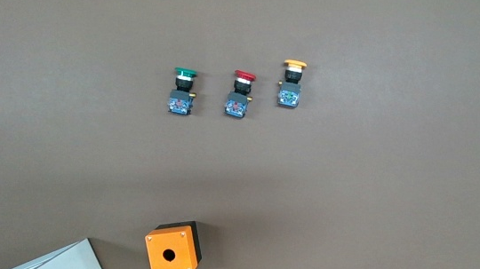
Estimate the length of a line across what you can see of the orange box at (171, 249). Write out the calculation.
Physical size ≈ 8.6 cm
Edges: (149, 253), (199, 246)
Size in the image = √((199 − 149)² + (253 − 246)²) = 50 px
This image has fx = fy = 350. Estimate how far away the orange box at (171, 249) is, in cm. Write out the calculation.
Distance from the camera = focal length × physical size / size in the image = 350 × 8.6 / 50 = 60.2 cm
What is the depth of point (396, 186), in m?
0.63
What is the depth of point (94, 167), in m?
0.64
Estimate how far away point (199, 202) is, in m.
0.64
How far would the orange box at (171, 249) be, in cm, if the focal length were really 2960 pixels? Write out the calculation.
Distance from the camera = focal length × physical size / size in the image = 2960 × 8.6 / 50 = 509.1 cm
